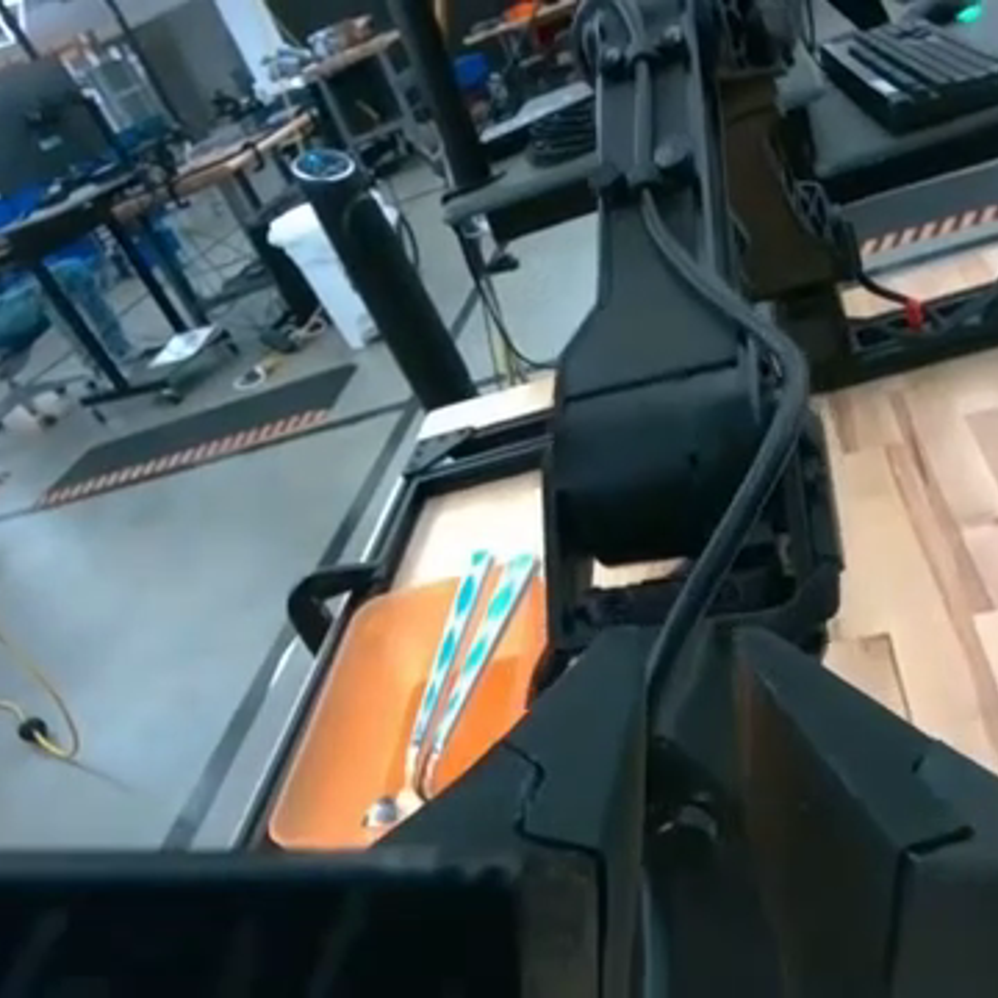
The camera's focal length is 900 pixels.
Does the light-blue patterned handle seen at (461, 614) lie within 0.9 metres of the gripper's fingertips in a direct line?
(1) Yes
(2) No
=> 1
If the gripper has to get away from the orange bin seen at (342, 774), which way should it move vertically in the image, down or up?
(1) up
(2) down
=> 1
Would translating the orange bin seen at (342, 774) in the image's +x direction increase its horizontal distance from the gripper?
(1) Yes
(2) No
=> 2
